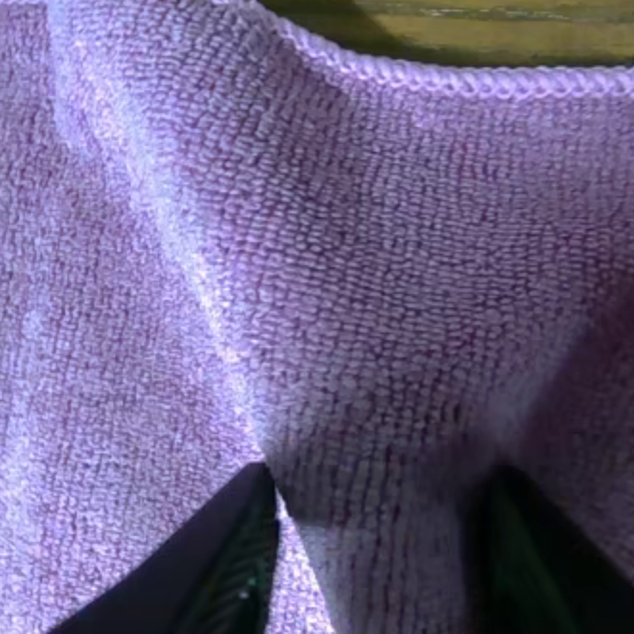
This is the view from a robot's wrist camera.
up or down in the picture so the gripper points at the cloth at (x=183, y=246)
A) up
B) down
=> A
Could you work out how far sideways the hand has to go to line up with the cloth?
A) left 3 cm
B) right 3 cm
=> A
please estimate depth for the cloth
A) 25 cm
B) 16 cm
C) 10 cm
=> C
